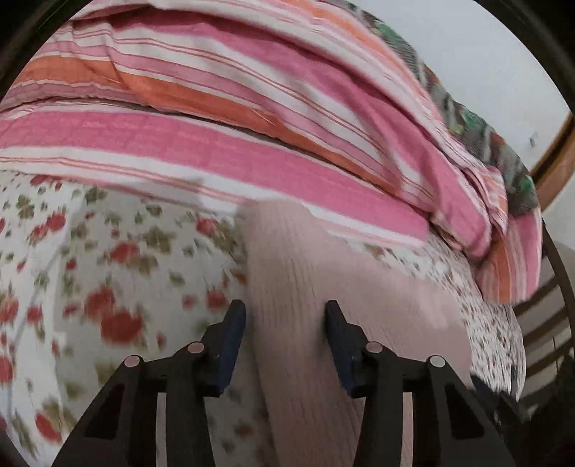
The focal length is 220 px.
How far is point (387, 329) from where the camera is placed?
0.438 ft

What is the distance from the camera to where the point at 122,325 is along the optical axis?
0.296 ft

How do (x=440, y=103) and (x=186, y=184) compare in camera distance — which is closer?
(x=186, y=184)

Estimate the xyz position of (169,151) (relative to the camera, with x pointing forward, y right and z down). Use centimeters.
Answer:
(16.1, -10.1, -8.6)

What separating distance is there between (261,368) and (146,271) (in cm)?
8.8

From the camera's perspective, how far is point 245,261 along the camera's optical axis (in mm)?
156

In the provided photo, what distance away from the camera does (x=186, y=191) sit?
0.158 meters

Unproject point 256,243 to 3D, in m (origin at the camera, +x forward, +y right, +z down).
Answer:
(0.147, -0.019, -0.004)

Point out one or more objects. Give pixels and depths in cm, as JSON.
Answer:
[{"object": "floral bed sheet", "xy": [107, 287], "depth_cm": 9.6}, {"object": "pale pink ribbed knit garment", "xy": [295, 272], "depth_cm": 12.9}]

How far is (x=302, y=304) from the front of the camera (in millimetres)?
117

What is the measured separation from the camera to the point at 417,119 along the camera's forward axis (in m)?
0.191

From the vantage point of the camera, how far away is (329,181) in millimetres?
237

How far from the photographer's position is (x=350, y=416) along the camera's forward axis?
79 millimetres

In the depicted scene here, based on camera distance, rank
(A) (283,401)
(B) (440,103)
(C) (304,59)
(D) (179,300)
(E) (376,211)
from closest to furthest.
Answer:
(A) (283,401) < (D) (179,300) < (C) (304,59) < (E) (376,211) < (B) (440,103)

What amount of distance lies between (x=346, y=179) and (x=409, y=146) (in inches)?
3.60

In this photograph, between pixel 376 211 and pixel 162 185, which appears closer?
pixel 162 185

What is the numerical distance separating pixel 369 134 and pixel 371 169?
0.166ft

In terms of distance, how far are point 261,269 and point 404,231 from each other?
23.4 cm
